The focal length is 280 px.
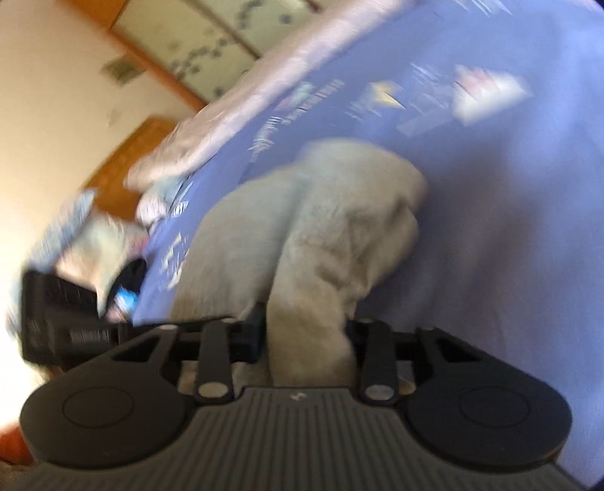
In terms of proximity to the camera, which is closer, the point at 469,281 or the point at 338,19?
the point at 469,281

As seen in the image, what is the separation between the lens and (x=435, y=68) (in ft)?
1.000

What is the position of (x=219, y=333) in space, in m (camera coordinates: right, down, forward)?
(-0.025, 0.028, 0.083)

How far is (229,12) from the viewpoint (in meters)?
1.691

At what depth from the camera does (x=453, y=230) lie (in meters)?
0.174

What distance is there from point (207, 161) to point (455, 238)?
1.166m

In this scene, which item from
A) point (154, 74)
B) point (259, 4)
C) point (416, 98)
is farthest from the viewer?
point (154, 74)

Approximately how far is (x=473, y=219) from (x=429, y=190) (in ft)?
0.176

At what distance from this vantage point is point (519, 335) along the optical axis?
10.6cm

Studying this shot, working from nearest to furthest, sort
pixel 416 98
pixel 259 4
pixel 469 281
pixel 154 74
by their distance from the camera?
pixel 469 281, pixel 416 98, pixel 259 4, pixel 154 74

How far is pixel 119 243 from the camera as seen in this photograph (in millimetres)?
1031

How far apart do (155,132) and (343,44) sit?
168.3 centimetres

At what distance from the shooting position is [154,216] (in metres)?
1.180

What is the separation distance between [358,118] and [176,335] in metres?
0.390

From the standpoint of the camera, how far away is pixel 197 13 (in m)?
1.680

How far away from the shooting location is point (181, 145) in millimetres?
1390

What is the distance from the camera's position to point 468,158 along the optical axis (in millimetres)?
195

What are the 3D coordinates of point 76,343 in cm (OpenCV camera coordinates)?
(-14.6, 6.6, 13.3)

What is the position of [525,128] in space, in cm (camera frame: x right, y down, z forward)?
(18.3, -9.3, 15.9)

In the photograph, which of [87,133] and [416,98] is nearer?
[416,98]

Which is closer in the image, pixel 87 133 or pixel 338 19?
pixel 338 19

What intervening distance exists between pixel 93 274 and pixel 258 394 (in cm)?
118.2

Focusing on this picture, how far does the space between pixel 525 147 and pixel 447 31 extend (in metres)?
0.374
